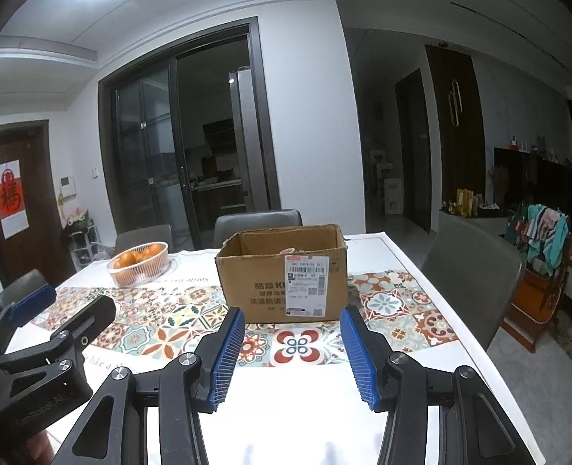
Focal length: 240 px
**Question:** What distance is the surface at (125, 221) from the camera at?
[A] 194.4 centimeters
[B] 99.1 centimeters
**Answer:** A

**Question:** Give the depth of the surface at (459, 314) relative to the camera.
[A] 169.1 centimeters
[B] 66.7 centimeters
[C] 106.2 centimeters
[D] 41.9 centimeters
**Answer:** D

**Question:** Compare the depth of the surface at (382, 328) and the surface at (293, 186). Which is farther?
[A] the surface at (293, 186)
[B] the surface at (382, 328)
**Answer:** A

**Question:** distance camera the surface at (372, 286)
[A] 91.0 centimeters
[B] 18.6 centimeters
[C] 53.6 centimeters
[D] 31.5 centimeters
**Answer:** C

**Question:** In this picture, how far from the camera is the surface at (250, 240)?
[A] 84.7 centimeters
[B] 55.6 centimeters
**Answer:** B

